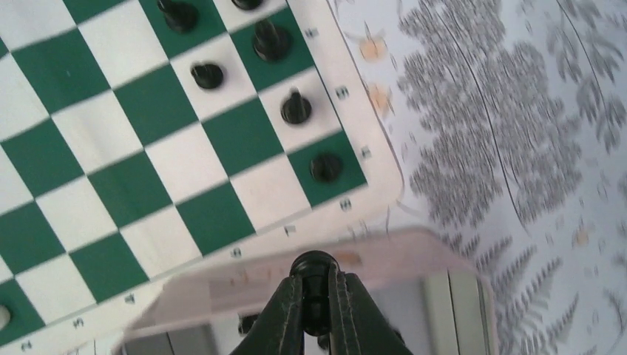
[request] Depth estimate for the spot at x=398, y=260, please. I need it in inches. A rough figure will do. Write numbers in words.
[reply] Seven inches
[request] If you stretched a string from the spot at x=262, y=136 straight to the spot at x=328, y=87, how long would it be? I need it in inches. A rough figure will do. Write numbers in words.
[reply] Two inches
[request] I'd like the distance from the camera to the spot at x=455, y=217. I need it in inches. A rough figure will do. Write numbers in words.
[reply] Eight inches
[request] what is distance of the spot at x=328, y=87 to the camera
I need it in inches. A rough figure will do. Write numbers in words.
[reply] Seven inches
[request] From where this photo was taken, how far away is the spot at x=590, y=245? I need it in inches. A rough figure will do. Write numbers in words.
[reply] Eight inches
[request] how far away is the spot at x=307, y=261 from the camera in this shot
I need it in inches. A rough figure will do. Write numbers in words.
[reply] Four inches
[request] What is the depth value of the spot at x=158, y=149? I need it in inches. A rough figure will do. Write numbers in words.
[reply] Seven inches
